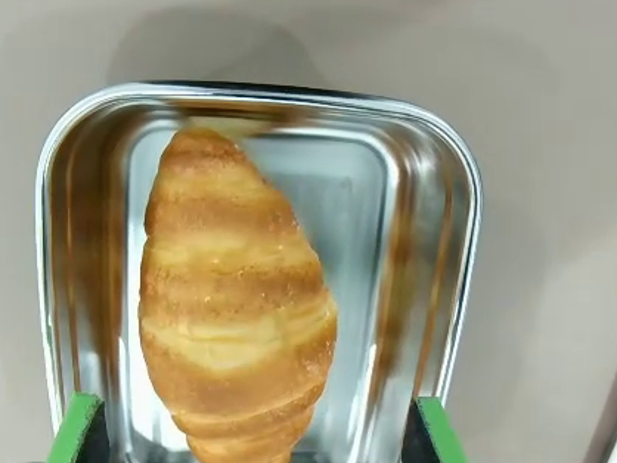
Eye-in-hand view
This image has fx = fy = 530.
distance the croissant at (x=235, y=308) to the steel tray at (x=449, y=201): 0.073 m
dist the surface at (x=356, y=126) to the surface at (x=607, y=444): 0.229 m
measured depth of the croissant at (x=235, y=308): 0.158 m
